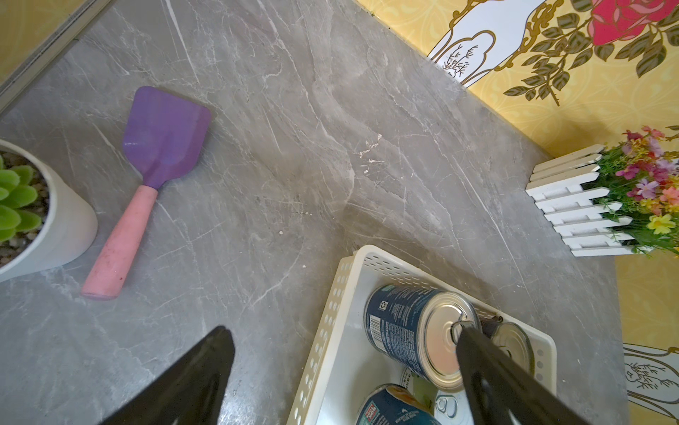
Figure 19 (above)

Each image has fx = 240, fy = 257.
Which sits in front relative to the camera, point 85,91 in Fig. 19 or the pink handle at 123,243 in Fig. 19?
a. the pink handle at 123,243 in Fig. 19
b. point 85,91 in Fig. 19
a. the pink handle at 123,243 in Fig. 19
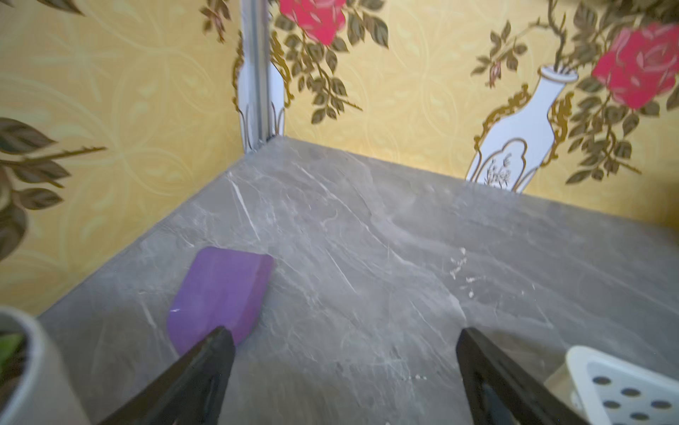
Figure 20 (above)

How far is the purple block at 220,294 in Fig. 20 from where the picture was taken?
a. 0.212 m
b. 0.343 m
a. 0.212 m
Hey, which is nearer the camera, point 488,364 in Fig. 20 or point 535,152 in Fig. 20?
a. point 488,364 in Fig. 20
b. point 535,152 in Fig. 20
a. point 488,364 in Fig. 20
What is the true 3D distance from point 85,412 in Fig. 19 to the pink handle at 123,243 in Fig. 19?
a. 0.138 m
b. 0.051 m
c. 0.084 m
a. 0.138 m
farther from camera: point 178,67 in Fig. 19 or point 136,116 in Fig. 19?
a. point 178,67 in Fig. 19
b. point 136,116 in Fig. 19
a. point 178,67 in Fig. 19
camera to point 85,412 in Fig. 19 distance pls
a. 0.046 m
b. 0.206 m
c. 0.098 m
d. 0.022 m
b. 0.206 m
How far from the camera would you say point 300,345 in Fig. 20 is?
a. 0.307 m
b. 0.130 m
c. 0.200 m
c. 0.200 m
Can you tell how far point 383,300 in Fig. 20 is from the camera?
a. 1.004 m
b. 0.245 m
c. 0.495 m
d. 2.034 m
b. 0.245 m
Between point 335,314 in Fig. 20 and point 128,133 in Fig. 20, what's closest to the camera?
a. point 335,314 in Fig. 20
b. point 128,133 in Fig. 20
a. point 335,314 in Fig. 20
